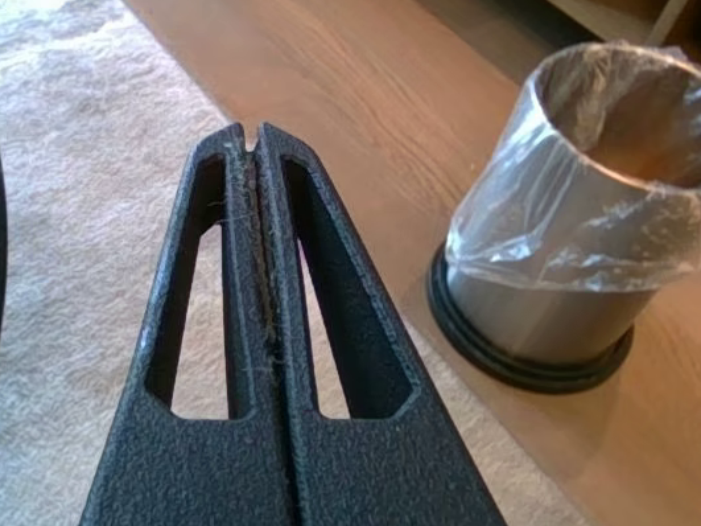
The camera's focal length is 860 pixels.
camera-to-point at x=450, y=99 minus camera-to-point at x=97, y=193, in centimeters? Round it. Digits only.

26

Where in the image do you see a rug, and how far from the camera (in centimeters)?

x=98, y=148, 107cm

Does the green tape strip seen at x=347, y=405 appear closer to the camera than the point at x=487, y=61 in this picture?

No green tape strip visible

